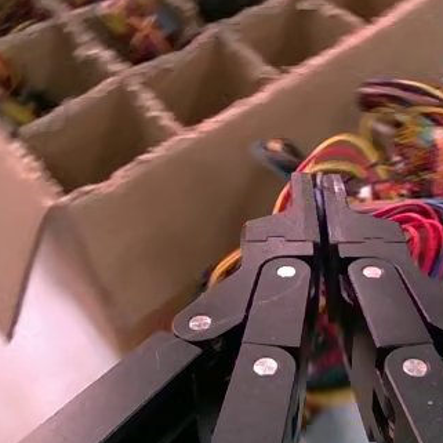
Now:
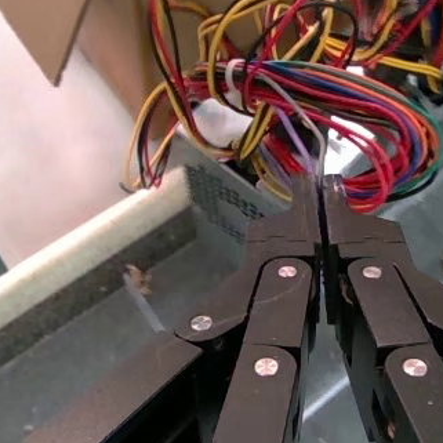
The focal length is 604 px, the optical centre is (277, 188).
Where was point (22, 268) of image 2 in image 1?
out of view
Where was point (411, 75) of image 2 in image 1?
hidden
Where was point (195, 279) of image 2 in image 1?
out of view
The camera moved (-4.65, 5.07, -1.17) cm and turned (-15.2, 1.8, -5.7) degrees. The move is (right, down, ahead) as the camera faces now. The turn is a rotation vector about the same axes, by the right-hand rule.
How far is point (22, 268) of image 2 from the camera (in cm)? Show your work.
Match in image 1: out of view, so can't triangulate
Estimated depth ~ 41.1 cm
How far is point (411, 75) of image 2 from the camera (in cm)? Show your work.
Match in image 1: hidden, so can't triangulate
Estimated depth ~ 38.8 cm
